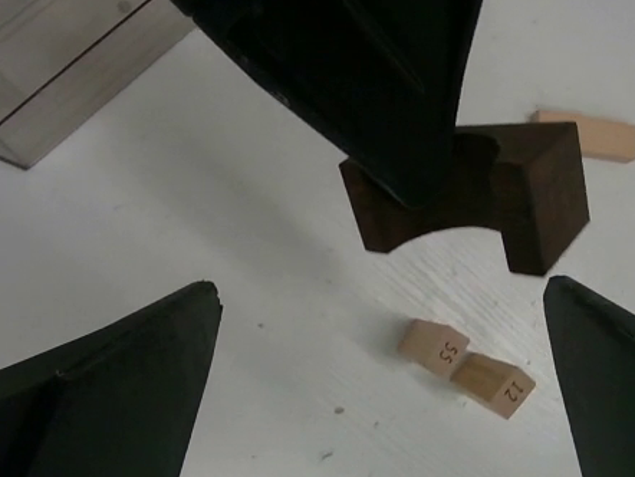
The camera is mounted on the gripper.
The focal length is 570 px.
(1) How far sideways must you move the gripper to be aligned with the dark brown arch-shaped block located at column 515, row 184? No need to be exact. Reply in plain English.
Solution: The left/right gap between the gripper fingers and the dark brown arch-shaped block located at column 515, row 184 measures 0.03 metres right.
